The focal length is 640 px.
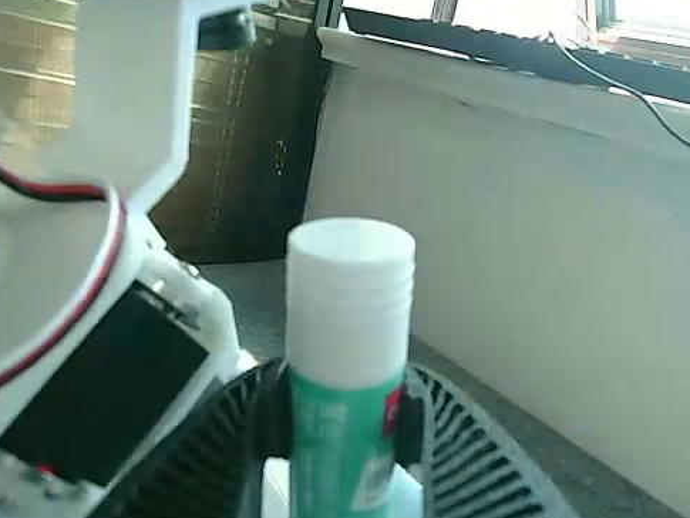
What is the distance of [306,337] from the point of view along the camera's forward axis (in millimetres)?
113

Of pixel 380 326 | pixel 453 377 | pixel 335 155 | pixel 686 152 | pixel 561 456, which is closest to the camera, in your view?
pixel 380 326

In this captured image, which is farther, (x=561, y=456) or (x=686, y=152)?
(x=561, y=456)

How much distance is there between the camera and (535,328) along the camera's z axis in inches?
20.97

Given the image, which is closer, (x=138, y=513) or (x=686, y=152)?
(x=138, y=513)

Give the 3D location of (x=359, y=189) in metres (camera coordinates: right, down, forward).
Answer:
(0.016, -0.075, 0.698)

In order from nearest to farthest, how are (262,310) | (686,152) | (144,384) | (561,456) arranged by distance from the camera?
(144,384)
(686,152)
(561,456)
(262,310)

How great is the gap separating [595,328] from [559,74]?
0.194 meters

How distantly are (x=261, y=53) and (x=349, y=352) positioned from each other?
0.643m

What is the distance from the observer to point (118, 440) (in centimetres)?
13.1

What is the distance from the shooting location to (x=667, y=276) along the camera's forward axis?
0.442m

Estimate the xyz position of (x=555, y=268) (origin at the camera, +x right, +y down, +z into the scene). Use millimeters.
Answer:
(171, 8, 513)

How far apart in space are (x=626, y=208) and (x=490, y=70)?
0.512 ft

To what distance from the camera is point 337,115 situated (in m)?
0.716

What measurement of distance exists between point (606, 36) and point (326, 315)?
1.012 metres

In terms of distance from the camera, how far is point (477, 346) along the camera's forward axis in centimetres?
58.2

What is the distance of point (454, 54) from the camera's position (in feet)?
1.786

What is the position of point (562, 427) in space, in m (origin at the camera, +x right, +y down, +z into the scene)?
(0.178, 0.138, 0.518)

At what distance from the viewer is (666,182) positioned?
43.6 centimetres

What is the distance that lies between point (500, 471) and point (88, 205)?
87mm

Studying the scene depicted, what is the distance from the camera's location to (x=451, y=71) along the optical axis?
0.551 meters

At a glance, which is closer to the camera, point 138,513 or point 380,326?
point 138,513

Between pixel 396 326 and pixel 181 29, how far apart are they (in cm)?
7.5
